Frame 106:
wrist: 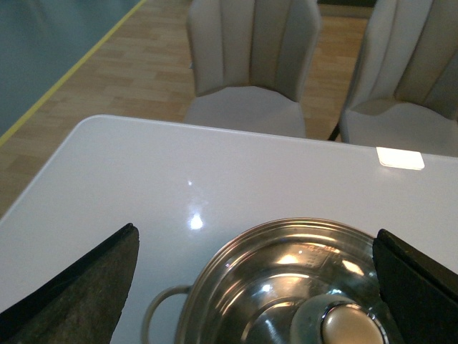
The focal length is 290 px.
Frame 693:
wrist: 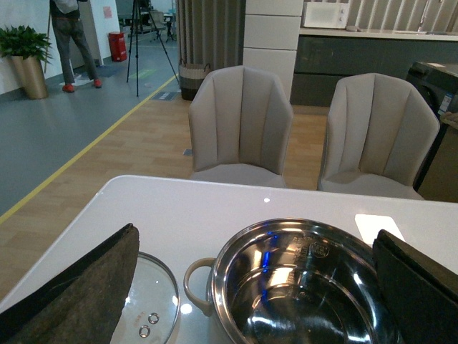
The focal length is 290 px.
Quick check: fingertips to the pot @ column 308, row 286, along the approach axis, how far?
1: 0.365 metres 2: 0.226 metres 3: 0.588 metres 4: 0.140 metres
2
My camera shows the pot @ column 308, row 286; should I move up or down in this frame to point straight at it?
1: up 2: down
2
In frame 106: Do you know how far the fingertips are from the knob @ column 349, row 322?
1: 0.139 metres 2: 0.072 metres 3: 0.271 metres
1
